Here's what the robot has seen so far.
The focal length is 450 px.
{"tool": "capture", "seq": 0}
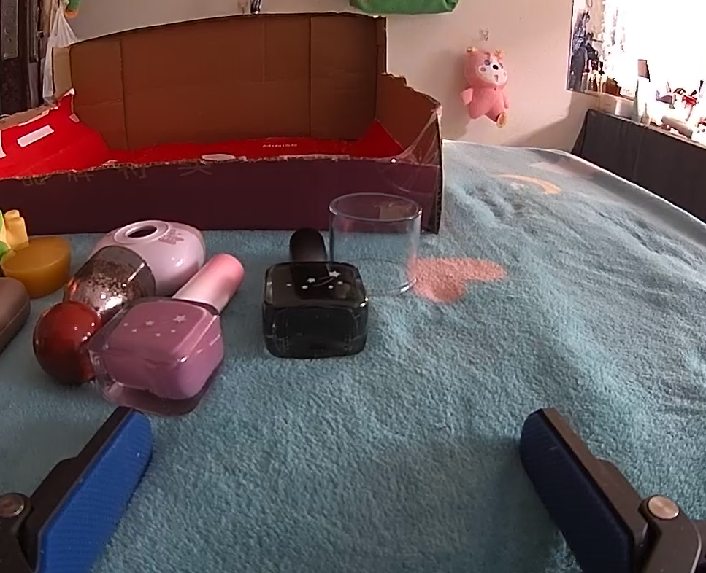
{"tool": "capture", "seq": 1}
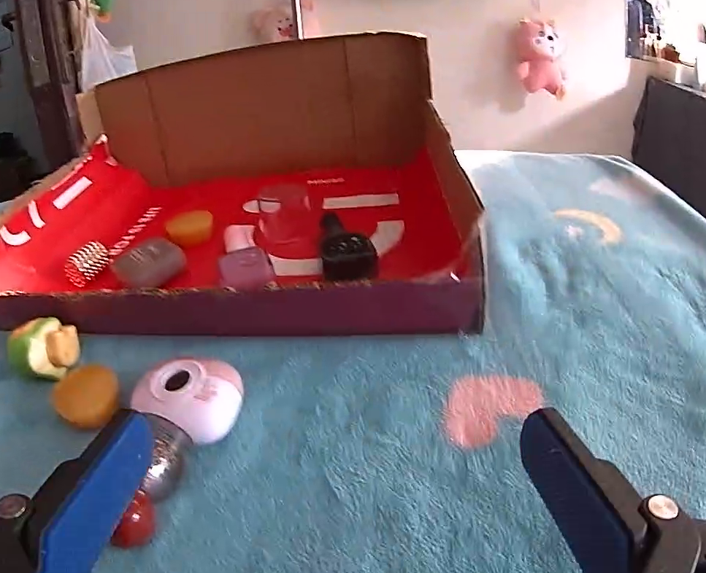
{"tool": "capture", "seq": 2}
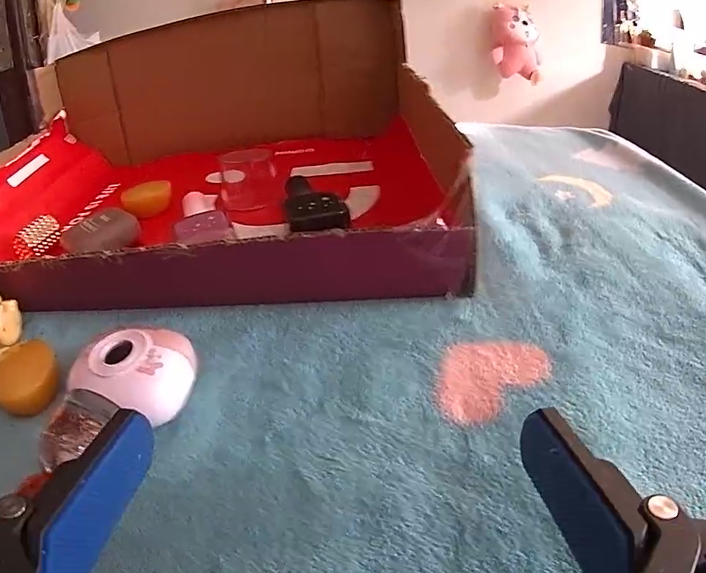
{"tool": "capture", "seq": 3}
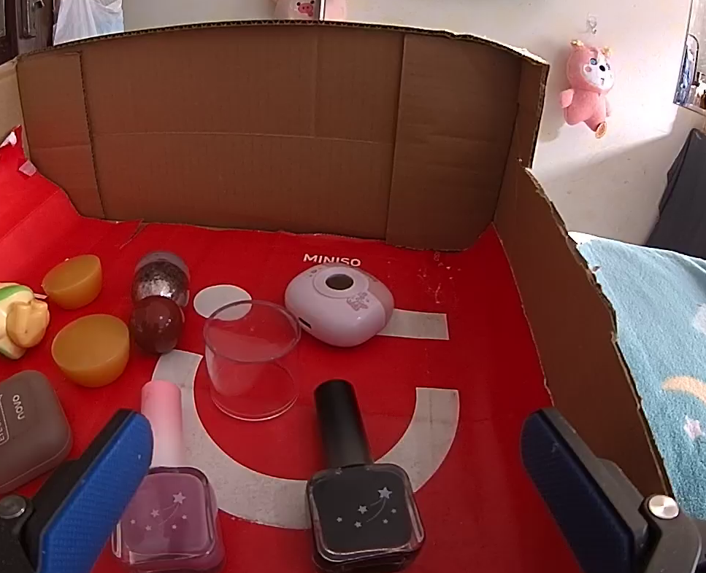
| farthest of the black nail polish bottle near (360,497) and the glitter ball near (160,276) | the glitter ball |
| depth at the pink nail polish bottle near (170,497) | 4.7 in |
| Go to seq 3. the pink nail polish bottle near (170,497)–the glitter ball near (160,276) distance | 4.5 in |
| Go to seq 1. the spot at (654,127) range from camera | 44.8 in |
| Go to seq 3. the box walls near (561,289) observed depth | 6.4 in |
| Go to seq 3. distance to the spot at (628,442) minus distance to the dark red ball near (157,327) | -3.3 in |
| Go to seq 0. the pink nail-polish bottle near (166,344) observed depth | 4.5 in |
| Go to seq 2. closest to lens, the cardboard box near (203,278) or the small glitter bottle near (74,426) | the small glitter bottle |
